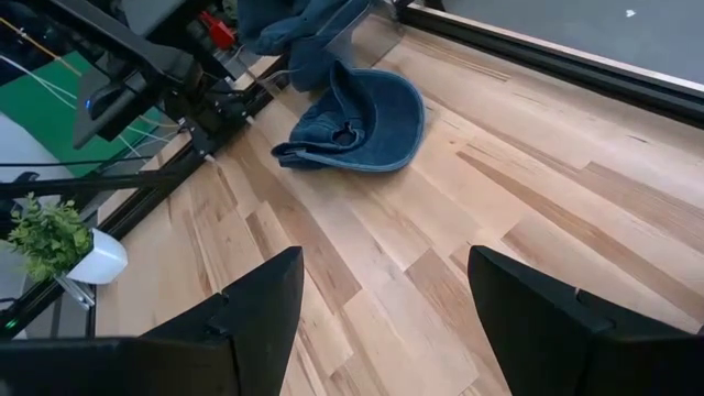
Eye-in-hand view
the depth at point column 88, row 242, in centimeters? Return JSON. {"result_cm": 57.9}
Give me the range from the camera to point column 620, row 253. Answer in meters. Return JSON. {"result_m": 0.287}
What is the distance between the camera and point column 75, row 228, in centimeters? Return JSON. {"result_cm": 56.2}
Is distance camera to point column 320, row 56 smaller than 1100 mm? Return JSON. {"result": true}
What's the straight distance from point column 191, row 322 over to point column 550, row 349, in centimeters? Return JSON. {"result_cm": 6.7}
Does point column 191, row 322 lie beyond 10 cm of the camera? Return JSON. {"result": false}
